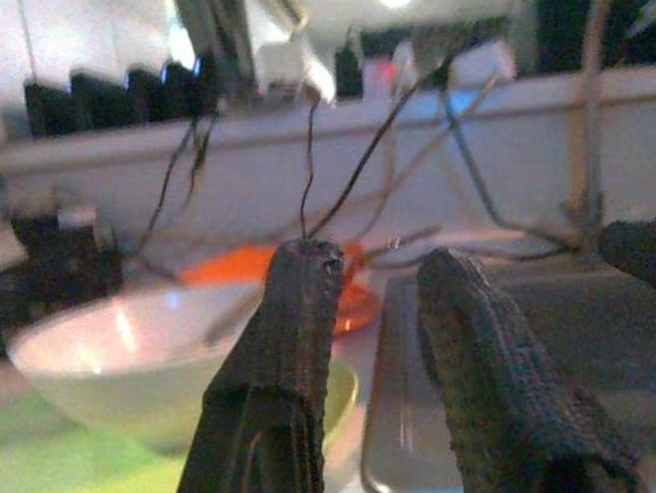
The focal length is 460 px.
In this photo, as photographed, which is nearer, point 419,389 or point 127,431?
point 127,431

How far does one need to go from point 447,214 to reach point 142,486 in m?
0.510

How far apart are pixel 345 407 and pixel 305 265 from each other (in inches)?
7.54

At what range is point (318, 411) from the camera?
6.7cm

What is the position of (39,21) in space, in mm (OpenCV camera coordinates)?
(-564, -440, 896)

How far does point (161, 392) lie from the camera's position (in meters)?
0.210

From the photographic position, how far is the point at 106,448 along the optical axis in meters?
0.263

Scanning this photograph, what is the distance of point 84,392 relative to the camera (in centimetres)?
20.2

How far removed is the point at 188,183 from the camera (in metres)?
0.695

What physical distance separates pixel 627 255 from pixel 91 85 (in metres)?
0.811

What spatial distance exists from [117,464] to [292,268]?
0.223m

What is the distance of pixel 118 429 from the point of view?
0.222 metres

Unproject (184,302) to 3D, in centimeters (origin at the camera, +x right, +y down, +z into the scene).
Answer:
(-10.7, 4.2, 34.3)

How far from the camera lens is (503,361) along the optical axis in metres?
0.065

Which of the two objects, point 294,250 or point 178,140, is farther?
point 178,140

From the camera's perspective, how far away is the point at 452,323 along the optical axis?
80 mm
